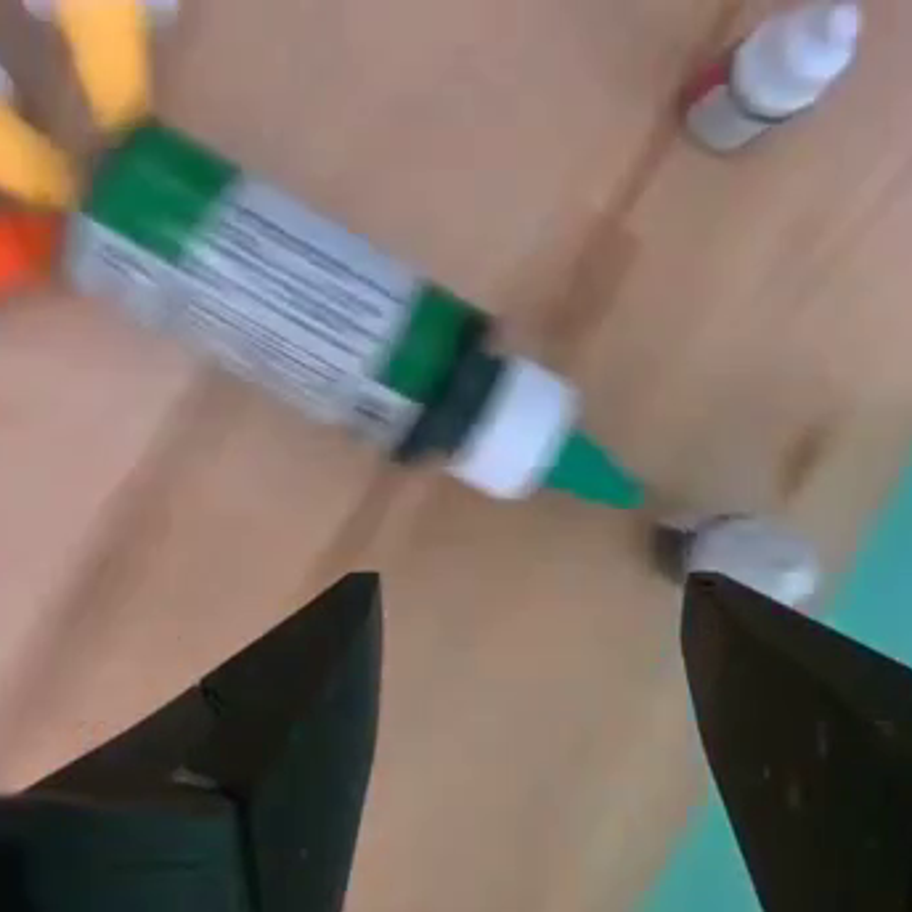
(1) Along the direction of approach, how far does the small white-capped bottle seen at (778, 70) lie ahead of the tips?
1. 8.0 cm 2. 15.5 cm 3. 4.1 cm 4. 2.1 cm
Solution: 1.
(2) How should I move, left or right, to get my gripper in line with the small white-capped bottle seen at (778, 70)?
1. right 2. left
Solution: 1.
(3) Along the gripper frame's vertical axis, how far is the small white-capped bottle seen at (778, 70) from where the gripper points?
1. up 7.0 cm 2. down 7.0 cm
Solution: 1.
